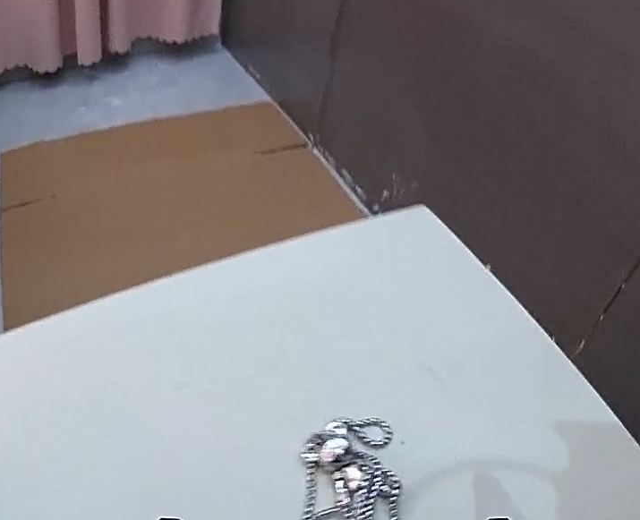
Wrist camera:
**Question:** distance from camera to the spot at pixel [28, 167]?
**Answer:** 107.9 cm.

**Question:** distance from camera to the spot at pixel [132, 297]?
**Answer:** 25.1 cm.

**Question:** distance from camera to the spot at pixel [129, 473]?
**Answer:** 18.7 cm.

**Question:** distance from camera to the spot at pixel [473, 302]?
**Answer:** 27.4 cm.

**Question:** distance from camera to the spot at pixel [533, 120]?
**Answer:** 66.3 cm.

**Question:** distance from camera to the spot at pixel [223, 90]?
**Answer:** 139.8 cm.

